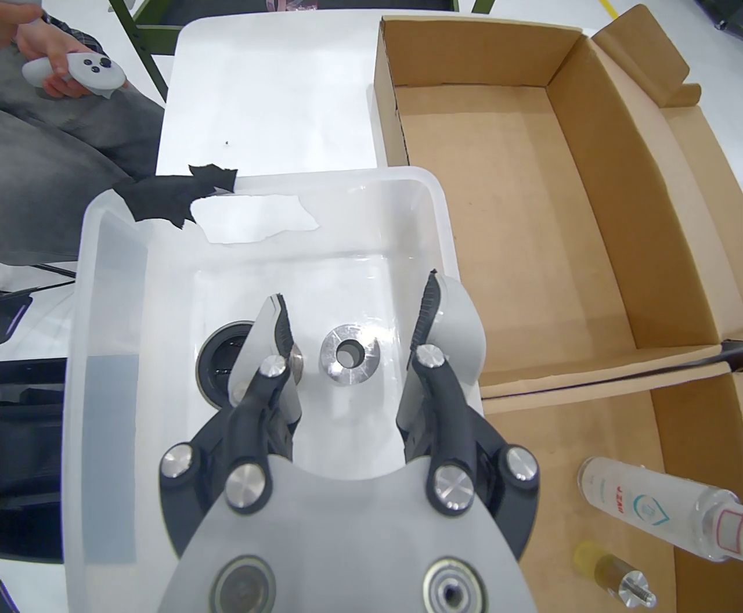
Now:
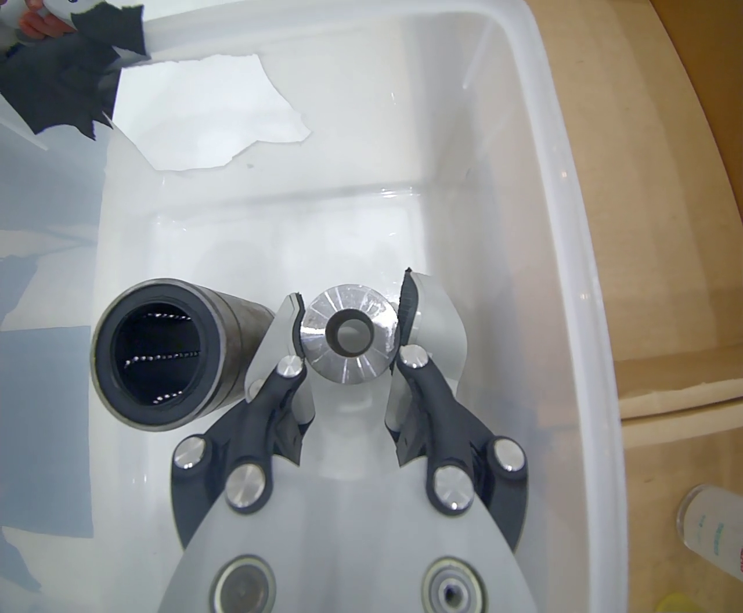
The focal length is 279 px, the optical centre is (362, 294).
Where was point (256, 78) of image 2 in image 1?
[293, 203]
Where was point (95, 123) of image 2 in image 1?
[186, 220]
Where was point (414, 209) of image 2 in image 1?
[384, 267]
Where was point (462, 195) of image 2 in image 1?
[412, 265]
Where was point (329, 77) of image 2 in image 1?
[335, 203]
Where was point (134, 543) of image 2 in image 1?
hidden
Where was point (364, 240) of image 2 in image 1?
[350, 288]
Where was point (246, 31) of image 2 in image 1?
[294, 185]
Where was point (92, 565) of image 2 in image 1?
[131, 549]
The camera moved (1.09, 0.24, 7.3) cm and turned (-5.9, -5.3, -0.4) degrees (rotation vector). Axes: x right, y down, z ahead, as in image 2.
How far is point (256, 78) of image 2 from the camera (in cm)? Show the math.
In image 1: (293, 203)
Lens distortion: too large to triangulate
Estimated depth ≈ 9.5 cm
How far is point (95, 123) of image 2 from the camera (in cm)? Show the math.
In image 1: (186, 220)
Lens distortion: too large to triangulate
Estimated depth ≈ 10.1 cm
